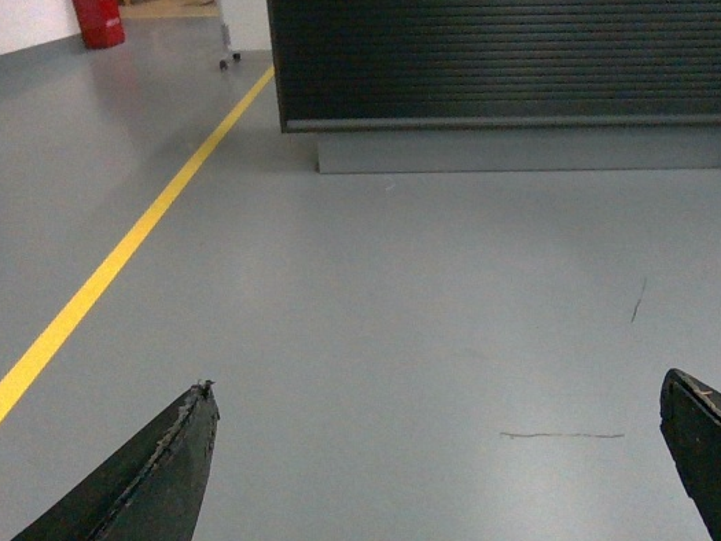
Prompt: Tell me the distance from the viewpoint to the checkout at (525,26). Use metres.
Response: 1.46

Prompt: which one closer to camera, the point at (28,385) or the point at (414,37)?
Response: point at (28,385)

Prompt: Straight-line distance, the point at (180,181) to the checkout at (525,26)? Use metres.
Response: 1.12

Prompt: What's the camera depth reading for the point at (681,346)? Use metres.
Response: 0.98

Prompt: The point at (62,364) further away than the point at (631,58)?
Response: No.

